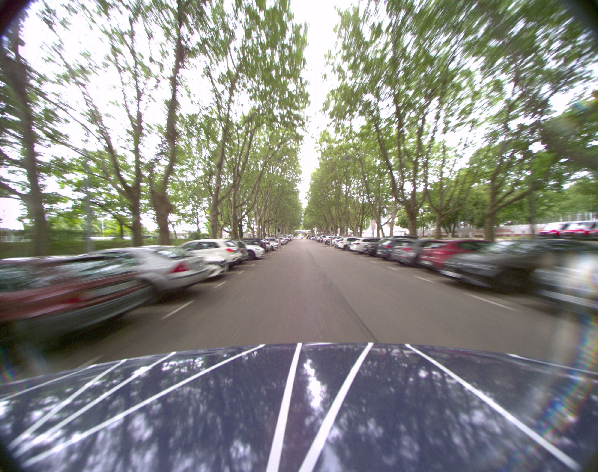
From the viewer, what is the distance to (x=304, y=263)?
13.1 m

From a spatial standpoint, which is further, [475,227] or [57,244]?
[475,227]

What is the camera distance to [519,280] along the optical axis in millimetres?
5187

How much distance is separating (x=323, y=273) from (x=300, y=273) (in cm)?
103

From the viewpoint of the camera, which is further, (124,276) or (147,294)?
(147,294)

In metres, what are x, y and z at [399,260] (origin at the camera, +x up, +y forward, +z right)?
(-1.06, 10.32, 4.86)

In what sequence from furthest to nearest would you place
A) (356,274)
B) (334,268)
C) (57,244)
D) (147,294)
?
1. (57,244)
2. (334,268)
3. (356,274)
4. (147,294)

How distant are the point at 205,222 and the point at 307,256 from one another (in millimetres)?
55937

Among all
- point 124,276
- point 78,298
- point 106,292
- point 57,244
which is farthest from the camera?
point 57,244

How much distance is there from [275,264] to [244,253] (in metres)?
2.03

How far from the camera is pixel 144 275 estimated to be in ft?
16.5

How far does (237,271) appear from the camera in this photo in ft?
36.0

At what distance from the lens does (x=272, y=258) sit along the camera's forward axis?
56.3ft

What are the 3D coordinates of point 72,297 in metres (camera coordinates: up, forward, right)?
(-0.84, 2.98, -3.24)

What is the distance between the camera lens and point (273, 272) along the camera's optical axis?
9962mm

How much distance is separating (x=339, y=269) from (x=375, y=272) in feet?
5.61

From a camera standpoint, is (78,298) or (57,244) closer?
(78,298)

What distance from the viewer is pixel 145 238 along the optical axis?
23965mm

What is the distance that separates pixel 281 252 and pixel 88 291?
64.0ft

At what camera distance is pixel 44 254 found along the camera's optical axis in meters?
12.1

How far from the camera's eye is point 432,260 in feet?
26.8

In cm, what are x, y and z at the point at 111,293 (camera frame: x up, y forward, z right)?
(-93, 355, -320)

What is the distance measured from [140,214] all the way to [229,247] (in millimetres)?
13670
